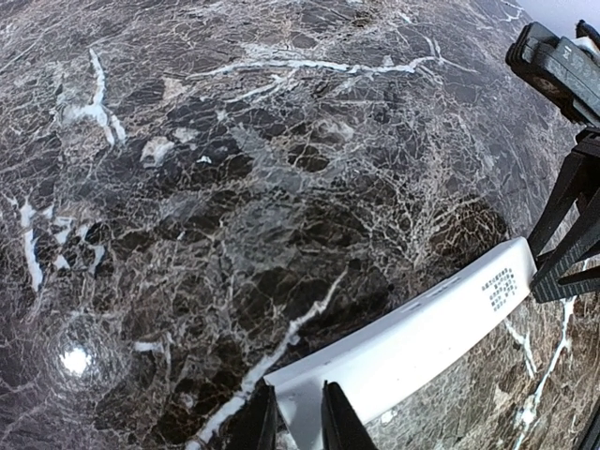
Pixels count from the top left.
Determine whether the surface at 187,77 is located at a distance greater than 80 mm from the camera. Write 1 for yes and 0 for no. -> 1
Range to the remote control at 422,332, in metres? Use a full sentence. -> Seen from the camera, the remote control at 422,332 lies at a depth of 0.111 m.
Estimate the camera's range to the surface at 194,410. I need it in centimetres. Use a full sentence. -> The surface at 194,410 lies at roughly 10.5 cm from the camera.
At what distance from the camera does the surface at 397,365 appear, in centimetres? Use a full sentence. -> From the lens, the surface at 397,365 is about 10.5 cm away.
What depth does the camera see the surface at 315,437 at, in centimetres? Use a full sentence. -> From the lens, the surface at 315,437 is about 6.3 cm away.
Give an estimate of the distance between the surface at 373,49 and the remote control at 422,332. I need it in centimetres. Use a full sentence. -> A straight line from the surface at 373,49 to the remote control at 422,332 would be 17.7 cm long.
